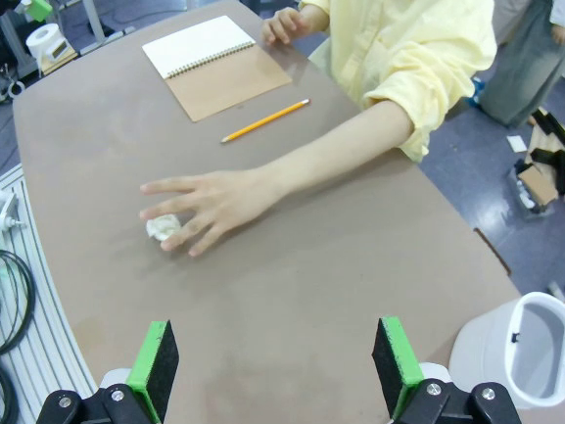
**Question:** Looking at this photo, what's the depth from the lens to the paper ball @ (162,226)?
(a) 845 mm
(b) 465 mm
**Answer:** (b) 465 mm

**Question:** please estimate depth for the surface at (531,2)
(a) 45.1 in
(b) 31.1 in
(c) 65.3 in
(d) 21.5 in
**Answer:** (a) 45.1 in

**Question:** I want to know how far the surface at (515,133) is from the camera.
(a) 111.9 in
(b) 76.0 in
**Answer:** (b) 76.0 in

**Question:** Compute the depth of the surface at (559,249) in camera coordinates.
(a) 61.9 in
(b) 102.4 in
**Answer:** (a) 61.9 in

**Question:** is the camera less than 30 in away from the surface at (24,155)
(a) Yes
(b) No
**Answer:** (a) Yes

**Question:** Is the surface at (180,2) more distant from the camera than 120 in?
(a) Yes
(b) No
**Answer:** (b) No

